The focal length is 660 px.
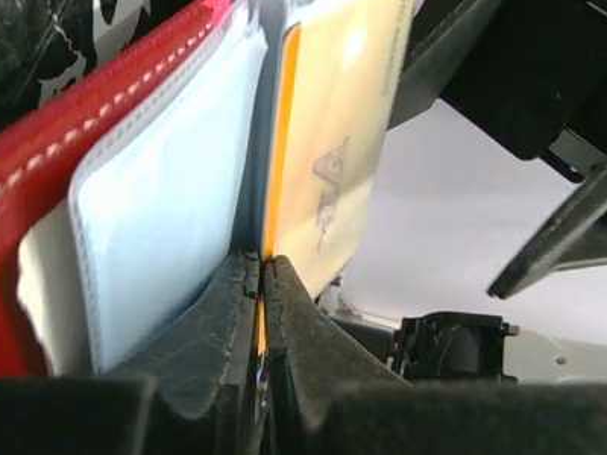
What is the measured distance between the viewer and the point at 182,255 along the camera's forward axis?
0.362 feet

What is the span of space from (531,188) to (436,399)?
71.4 centimetres

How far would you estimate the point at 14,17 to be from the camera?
7.3 centimetres

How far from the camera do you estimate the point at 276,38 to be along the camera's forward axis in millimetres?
116

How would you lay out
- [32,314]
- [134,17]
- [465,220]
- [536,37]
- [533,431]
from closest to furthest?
[533,431] → [32,314] → [134,17] → [536,37] → [465,220]

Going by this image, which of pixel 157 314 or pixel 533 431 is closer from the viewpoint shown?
pixel 533 431

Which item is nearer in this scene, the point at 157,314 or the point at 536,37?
the point at 157,314

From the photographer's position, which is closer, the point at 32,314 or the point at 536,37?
the point at 32,314

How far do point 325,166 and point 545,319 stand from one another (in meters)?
0.709

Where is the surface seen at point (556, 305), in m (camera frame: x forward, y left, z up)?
(0.774, -0.290, -0.089)

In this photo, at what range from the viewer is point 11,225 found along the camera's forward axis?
0.069 meters

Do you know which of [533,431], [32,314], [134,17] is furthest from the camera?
[134,17]

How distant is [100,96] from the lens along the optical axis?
8.1 cm

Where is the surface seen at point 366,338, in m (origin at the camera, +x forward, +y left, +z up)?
(0.498, -0.046, -0.082)

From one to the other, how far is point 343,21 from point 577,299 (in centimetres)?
71.3

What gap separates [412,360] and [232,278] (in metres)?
0.380

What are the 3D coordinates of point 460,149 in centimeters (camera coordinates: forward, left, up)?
(70.1, -16.6, 8.3)

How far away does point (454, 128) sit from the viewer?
688 mm

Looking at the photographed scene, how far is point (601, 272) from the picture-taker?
73.1 centimetres

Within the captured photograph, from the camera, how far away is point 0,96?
0.241ft

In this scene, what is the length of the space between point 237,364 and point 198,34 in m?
0.050

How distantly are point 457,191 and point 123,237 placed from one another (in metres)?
0.674

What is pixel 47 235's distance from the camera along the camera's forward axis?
75mm
